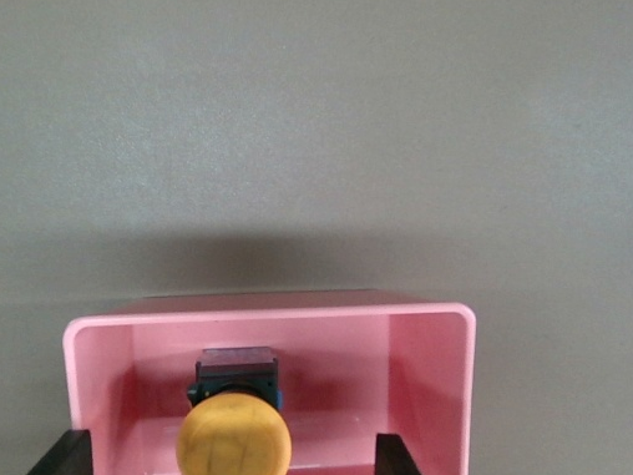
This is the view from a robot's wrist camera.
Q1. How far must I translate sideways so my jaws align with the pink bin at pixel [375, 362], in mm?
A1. From here, 66 millimetres to the right.

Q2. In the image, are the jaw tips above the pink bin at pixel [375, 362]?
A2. No.

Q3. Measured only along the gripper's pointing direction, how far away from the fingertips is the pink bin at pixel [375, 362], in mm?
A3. 85 millimetres from the fingertips.

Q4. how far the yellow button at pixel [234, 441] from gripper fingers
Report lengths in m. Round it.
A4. It measures 0.01 metres.

